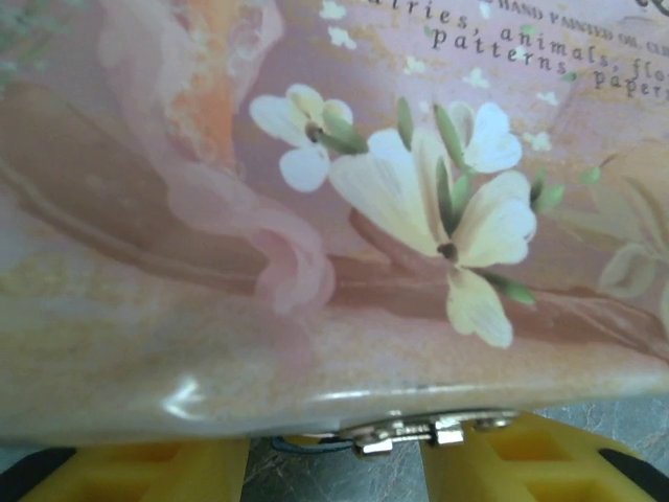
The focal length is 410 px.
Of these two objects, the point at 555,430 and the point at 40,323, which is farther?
the point at 555,430

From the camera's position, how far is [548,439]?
0.222 ft

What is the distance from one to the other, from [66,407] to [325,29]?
0.063 meters

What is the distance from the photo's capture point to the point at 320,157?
2.37 inches

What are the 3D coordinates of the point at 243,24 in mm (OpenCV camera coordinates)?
(-13, -34, 61)

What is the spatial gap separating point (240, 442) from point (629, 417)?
153 mm

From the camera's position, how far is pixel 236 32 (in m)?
0.061

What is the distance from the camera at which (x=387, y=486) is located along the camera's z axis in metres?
0.120

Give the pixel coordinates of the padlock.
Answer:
(302,446)

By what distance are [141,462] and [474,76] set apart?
8.2cm

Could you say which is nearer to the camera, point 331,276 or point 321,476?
point 331,276

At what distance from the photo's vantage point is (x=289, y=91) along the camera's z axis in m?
0.061

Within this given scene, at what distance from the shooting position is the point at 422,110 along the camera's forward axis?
0.065m

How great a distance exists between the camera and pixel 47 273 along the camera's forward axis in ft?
0.161

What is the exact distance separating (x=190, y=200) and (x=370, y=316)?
1.14 inches

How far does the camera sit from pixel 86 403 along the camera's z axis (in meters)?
0.045

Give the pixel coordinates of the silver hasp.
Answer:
[429, 429]

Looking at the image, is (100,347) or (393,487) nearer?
(100,347)

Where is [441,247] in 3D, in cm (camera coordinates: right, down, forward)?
(1.7, -0.1, 6.1)
